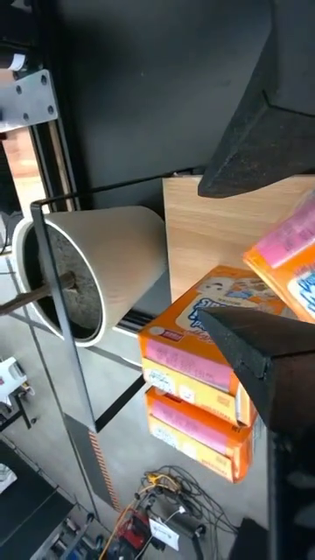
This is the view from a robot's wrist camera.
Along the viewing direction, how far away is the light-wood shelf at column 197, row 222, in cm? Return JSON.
{"estimate_cm": 26.1}
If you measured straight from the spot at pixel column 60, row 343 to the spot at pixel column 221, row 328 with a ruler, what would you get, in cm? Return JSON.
{"estimate_cm": 268.6}
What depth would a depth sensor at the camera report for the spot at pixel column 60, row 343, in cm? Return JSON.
{"estimate_cm": 254.2}
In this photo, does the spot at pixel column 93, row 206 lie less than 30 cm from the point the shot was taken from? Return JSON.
{"estimate": false}
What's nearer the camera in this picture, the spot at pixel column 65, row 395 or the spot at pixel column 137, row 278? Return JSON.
{"estimate": "spot at pixel column 137, row 278"}
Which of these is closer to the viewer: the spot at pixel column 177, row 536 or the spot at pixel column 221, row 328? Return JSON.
{"estimate": "spot at pixel column 221, row 328"}
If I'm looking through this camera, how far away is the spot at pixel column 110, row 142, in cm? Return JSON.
{"estimate_cm": 33.3}
